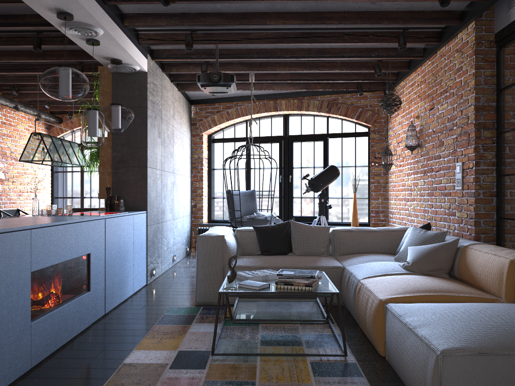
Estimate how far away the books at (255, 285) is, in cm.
296.1
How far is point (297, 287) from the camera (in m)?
2.958
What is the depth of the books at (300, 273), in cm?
297.3
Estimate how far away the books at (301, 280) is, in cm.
299.1
